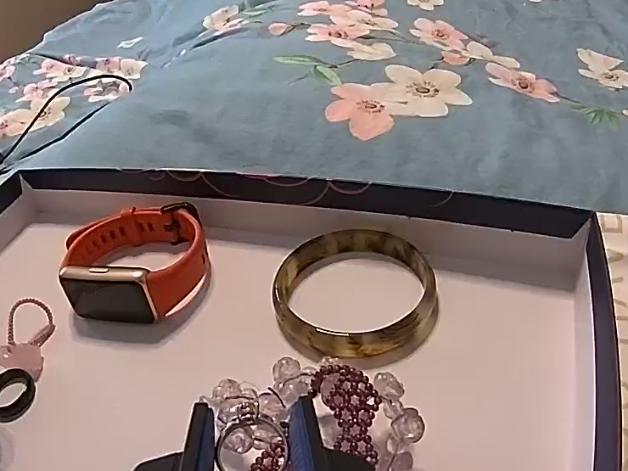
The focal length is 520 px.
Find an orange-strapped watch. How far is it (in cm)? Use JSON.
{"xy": [125, 294], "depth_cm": 20.0}
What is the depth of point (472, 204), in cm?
18.4
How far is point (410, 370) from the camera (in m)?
0.168
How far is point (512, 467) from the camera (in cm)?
13.5
